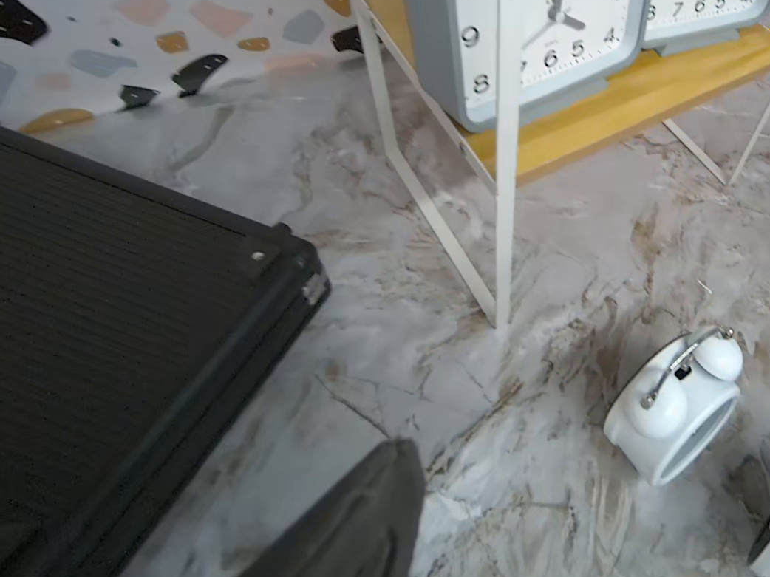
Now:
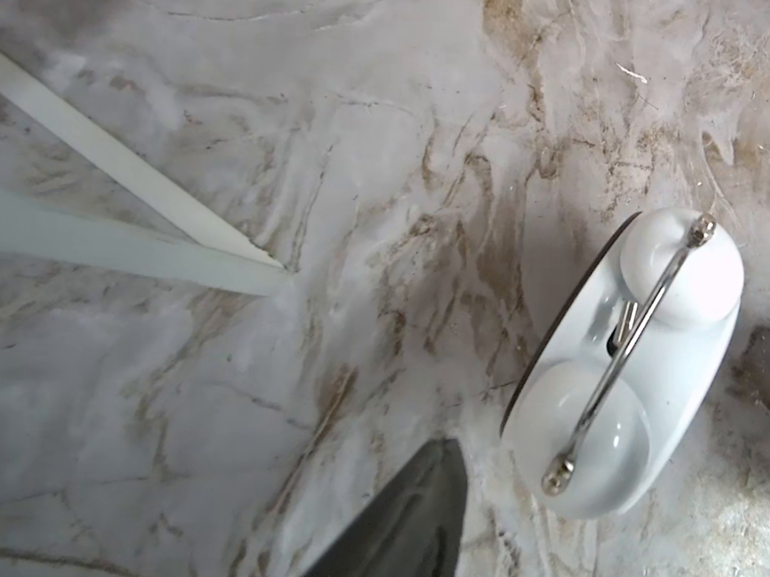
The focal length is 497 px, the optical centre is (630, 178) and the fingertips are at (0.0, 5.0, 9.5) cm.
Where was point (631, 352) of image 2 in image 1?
[685, 375]
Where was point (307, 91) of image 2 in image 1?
[539, 241]
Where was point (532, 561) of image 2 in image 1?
[584, 532]
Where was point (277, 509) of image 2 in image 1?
[464, 438]
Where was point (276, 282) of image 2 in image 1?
[499, 324]
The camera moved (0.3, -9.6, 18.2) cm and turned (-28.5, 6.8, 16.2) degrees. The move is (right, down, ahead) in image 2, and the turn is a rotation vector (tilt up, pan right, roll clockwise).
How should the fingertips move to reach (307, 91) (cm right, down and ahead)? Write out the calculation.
Same point in image 1: (539, 241)
Lens distortion: small
Without the rotation = (539, 241) rotated by (28.5, -6.8, -16.2) degrees = (456, 21)
Disparity in x = 456 - 307 = 149 px
Pixels from centre = 456 - 630 = -174 px
Depth = (focal length * move right - pixels from centre * move ahead) / disparity = (497 * 0.3 - (-174) * 18.2) / 149 = (149.1 - (-3166.8)) / 149 = 3315.9 / 149 = 22.3 cm
Right of the camera ~ -14.5 cm
Down from the camera ~ -3.7 cm
Offset = (right, down, depth) - fingertips = (-14.5, -3.7, 22.3) - (0.0, 5.0, 9.5) = (-14.5, -8.7, 12.8) cm
If I closed now, would that point be between the fingertips? no
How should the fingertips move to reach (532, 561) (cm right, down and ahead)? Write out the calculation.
Same point in image 1: (584, 532)
Lens distortion: small
Without the rotation = (584, 532) rotated by (28.5, -6.8, -16.2) degrees = (589, 249)
Disparity in y = 249 - 561 = -312 px
Pixels from centre = 249 - 178 = 71 px
Depth = (focal length * move down - pixels from centre * move ahead) / disparity = (497 * (-9.6) - 71 * 18.2) / (-312) = (-4771.2 - 1292.2) / (-312) = -6063.4 / (-312) = 19.4 cm
Right of the camera ~ -3.8 cm
Down from the camera ~ 14.0 cm
Offset = (right, down, depth) - fingertips = (-3.8, 14.0, 19.4) - (0.0, 5.0, 9.5) = (-3.8, 9.0, 9.9) cm
If I closed now, would that point be between the fingertips? no
